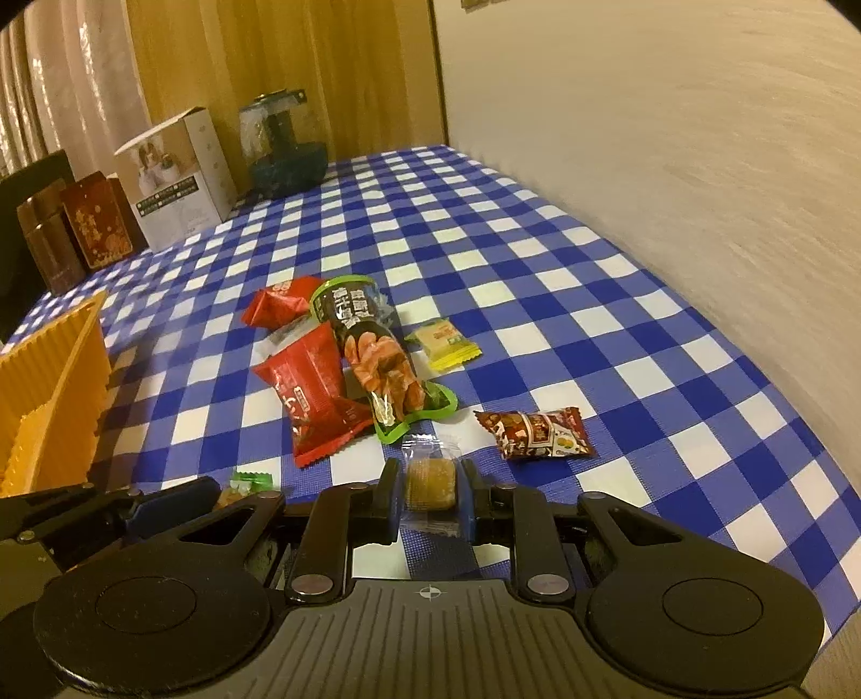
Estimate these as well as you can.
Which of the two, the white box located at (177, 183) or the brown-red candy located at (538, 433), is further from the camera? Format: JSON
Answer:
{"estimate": "white box"}
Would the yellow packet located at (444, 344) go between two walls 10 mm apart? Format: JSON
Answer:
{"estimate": false}
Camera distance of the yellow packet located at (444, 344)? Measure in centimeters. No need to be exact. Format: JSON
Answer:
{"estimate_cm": 24}
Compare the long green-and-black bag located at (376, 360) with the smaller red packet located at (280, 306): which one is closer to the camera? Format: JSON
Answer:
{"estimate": "long green-and-black bag"}
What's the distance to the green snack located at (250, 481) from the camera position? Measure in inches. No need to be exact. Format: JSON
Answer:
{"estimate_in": 7}
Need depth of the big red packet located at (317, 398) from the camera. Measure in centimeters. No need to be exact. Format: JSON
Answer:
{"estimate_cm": 19}
